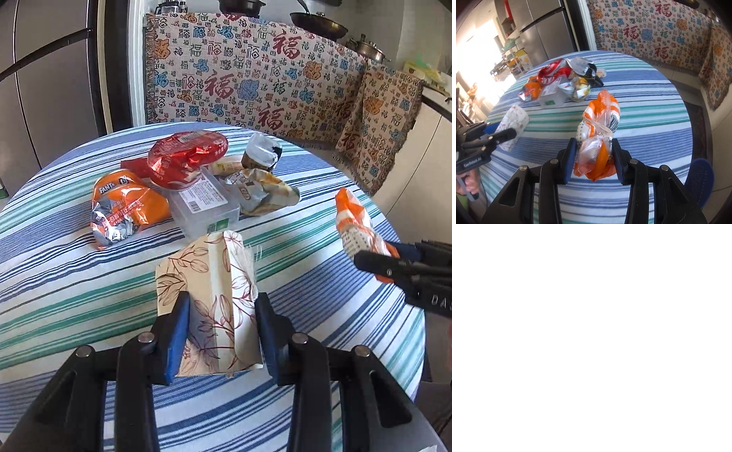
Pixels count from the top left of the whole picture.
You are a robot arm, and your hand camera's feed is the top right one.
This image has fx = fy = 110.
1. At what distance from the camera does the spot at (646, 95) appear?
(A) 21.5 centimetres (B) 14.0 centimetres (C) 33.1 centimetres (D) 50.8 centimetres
A
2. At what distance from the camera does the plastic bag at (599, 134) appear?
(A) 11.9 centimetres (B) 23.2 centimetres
A
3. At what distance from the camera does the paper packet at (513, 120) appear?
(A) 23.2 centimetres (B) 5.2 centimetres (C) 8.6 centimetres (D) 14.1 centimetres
D
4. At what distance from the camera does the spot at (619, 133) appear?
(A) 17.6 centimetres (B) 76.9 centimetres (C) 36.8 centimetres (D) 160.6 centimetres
A
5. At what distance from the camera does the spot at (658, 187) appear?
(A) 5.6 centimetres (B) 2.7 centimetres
A
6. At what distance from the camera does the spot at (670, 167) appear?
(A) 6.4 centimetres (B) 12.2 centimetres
B
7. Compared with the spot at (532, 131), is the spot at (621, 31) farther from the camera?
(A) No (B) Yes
B
